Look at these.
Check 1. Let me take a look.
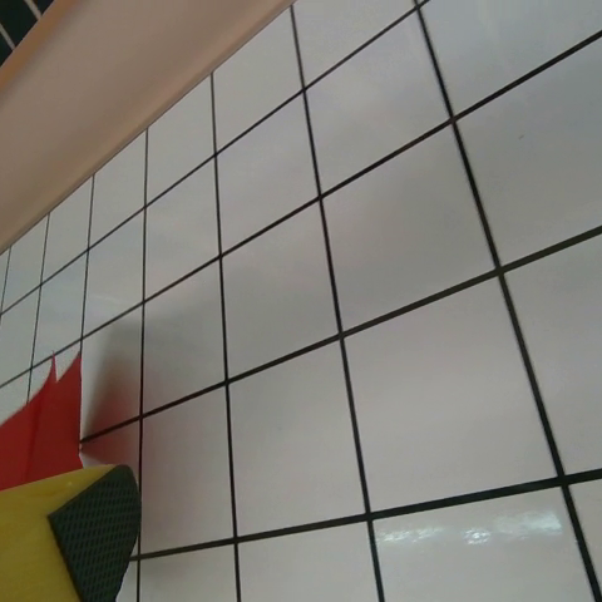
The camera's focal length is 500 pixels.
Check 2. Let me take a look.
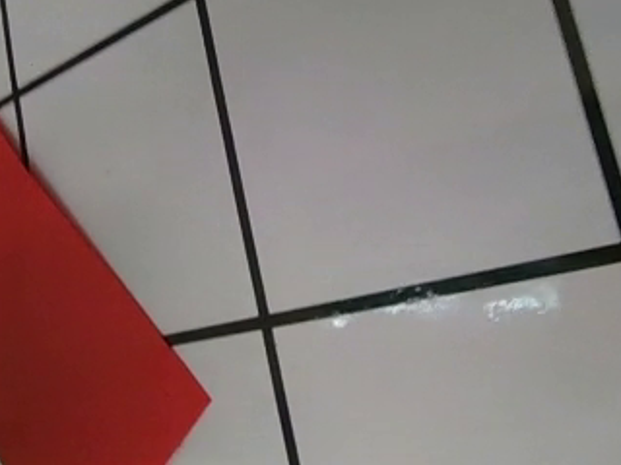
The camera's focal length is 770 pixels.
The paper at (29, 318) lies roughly 21 cm from the fingertips.
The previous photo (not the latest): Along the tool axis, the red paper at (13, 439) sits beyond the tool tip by 17 cm.
